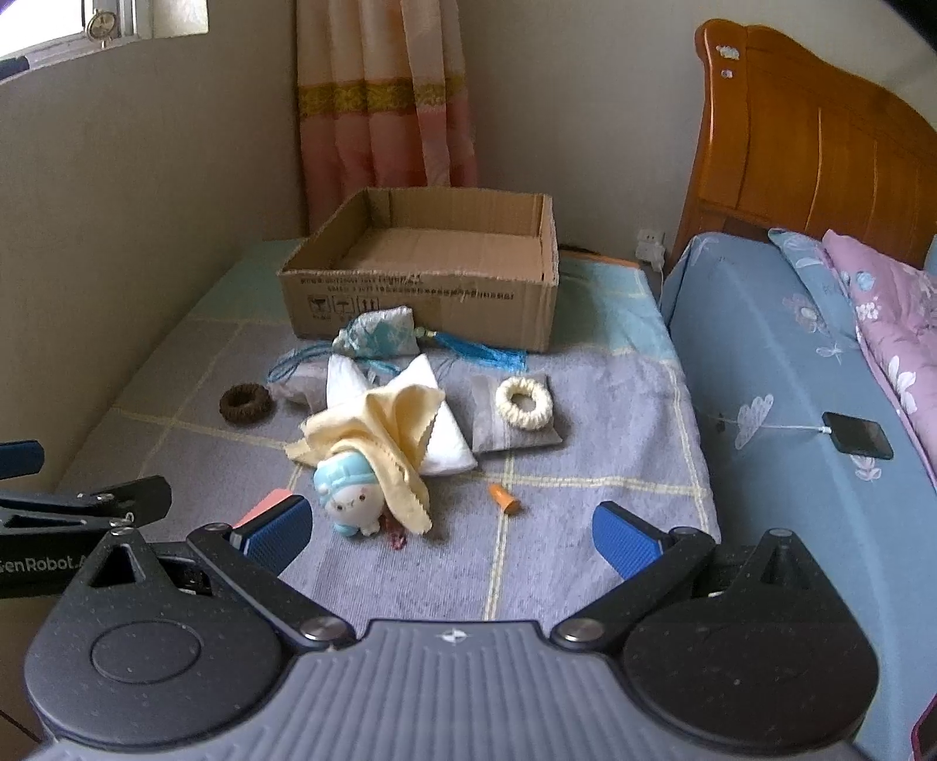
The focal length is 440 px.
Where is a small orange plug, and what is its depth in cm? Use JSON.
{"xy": [505, 499], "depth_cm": 28.3}
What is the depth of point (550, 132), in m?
0.994
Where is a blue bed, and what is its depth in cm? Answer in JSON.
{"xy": [779, 375], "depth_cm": 58.5}
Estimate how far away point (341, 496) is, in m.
0.253
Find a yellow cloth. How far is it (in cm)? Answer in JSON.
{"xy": [375, 434], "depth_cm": 25.6}
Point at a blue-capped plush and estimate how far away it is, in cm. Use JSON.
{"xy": [349, 495], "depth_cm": 25.3}
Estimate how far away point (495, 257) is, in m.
0.507
